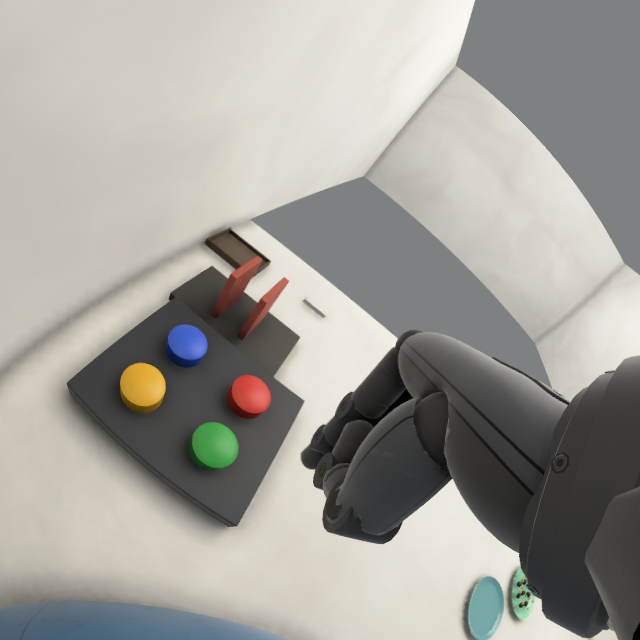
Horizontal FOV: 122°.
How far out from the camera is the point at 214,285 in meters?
0.516

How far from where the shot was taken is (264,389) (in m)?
0.391

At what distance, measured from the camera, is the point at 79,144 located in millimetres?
176

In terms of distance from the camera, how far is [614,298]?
1.485 meters

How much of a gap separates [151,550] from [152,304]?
0.360 meters

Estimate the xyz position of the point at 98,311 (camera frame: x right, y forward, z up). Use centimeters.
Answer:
(-33.3, 36.6, 1.3)

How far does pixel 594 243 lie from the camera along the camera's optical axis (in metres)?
1.564

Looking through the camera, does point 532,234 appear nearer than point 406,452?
No

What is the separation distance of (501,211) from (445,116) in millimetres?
774

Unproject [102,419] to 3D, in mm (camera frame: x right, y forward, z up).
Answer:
(-245, 263, -112)

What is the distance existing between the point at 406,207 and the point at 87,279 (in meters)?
2.088

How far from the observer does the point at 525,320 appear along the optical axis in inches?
82.45

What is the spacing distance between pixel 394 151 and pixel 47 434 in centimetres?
223.9

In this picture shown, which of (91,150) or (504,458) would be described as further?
(91,150)

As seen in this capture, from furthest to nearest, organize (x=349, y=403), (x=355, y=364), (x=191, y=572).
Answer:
(x=355, y=364)
(x=191, y=572)
(x=349, y=403)

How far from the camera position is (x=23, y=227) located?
0.172 m

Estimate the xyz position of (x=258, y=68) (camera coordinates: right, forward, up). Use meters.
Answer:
(-0.084, 0.301, 0.342)

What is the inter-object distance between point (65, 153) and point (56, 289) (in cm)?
17.8

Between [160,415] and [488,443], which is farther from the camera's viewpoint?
[160,415]

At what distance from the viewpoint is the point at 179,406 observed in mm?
333

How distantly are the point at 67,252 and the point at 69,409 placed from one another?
0.189m

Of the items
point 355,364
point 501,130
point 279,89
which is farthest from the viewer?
point 501,130

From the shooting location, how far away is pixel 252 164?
528 mm
